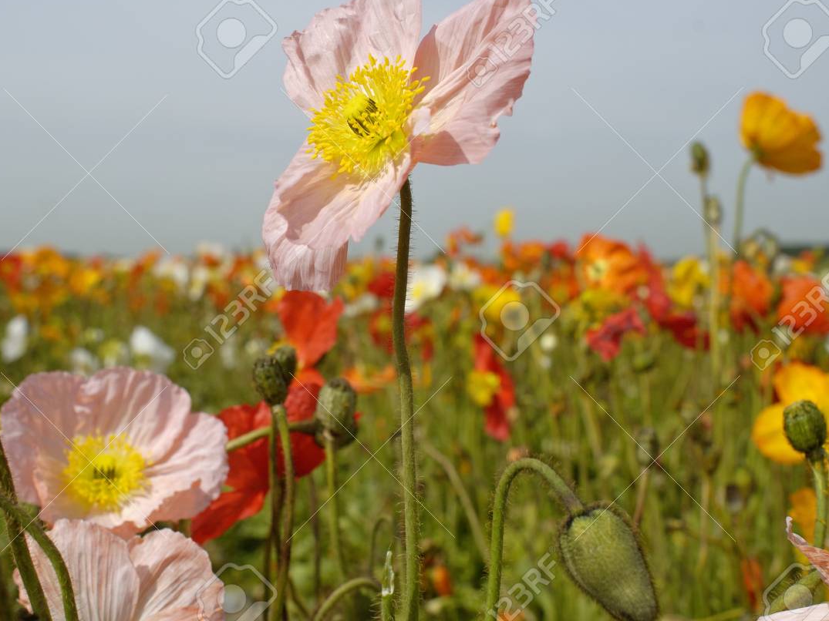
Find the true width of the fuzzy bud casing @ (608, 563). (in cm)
about 1.7 cm
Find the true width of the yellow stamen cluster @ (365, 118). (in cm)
about 3.1 cm
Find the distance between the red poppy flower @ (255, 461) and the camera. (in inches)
about 13.3 in
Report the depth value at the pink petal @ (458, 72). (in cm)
about 27.2 cm
